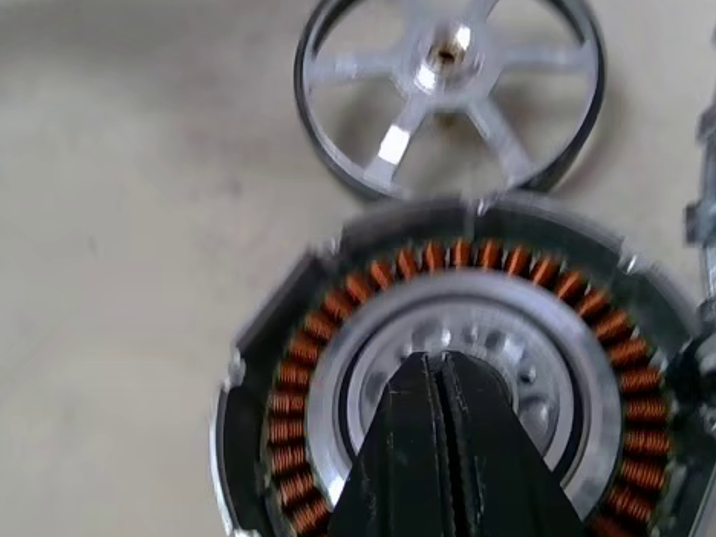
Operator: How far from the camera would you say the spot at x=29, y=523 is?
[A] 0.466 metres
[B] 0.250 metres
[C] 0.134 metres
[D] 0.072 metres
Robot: C
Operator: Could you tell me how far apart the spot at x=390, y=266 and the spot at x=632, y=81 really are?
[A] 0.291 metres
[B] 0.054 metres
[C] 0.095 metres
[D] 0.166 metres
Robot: C
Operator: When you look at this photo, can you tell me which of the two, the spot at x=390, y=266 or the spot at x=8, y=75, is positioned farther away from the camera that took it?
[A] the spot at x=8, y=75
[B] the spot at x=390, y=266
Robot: A
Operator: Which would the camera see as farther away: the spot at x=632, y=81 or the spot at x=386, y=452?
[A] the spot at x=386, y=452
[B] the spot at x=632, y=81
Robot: B
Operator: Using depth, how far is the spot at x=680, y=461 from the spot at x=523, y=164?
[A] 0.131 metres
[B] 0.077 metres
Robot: B
